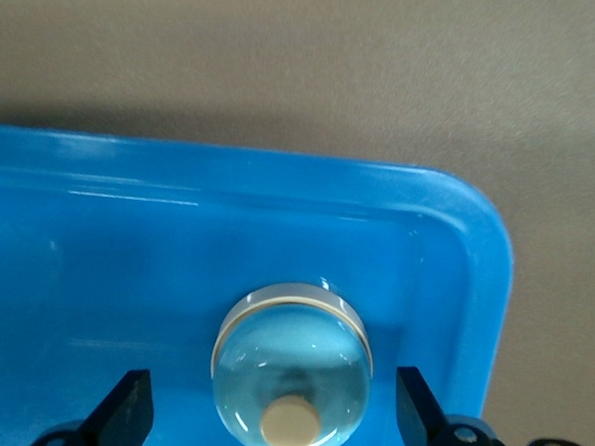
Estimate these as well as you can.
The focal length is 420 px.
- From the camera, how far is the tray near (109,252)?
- It's 6.4 in away.
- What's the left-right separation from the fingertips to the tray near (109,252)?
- That's 2.5 in left.
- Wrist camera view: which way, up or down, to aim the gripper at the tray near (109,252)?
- Up, toward the tray near (109,252).
